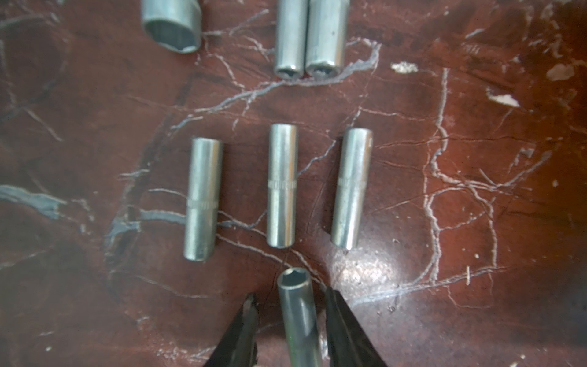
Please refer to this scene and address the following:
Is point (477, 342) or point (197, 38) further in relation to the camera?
point (477, 342)

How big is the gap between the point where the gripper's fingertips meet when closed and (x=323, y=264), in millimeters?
20

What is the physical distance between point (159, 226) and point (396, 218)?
0.107 metres

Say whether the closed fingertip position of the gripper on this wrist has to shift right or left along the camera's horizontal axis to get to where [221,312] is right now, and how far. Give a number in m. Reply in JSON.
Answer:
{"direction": "left", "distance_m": 0.034}

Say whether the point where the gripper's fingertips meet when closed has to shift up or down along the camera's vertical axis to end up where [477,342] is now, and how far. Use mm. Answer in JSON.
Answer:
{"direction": "down", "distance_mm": 29}

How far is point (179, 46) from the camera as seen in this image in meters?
0.078

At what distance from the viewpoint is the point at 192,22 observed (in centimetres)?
6.9

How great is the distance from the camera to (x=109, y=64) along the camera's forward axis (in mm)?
81

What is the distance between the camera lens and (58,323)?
0.305ft

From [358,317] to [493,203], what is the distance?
84 millimetres

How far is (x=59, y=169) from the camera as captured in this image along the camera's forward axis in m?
0.085

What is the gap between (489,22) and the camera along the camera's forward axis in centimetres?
8.8

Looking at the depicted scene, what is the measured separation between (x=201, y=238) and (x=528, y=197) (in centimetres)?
15.2

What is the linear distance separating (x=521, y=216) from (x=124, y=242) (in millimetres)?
187

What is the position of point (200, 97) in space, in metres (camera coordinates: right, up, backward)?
(-0.038, 0.033, -0.085)

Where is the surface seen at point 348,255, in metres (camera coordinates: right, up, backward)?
(0.026, -0.032, -0.097)

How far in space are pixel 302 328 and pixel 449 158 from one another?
96mm

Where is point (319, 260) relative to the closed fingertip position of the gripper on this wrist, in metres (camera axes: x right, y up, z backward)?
(0.012, 0.016, -0.002)

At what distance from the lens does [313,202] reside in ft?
0.306

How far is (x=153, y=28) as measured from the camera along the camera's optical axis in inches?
2.71

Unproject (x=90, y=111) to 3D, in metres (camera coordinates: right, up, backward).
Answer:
(-0.082, 0.027, -0.083)

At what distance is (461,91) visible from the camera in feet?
0.299

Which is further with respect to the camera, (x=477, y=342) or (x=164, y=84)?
(x=477, y=342)

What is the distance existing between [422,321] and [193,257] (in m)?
0.115

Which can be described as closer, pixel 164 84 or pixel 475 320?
pixel 164 84
